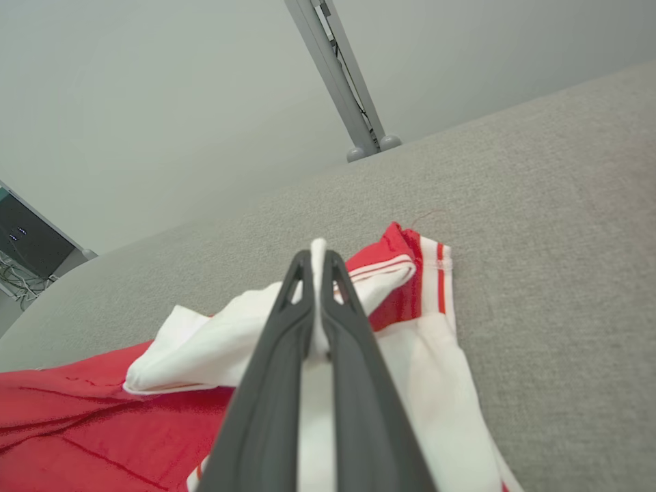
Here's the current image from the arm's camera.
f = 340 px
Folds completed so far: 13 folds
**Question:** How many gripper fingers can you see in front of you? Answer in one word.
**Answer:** Two

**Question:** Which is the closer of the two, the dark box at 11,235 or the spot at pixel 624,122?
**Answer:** spot at pixel 624,122

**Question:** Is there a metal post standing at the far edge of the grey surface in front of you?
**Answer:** Yes, a metal post stands at the far edge of the grey surface.

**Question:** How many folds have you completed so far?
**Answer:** I have completed 13 folds so far.

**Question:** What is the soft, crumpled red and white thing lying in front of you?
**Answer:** It is a piece of fabric that looks like a garment.

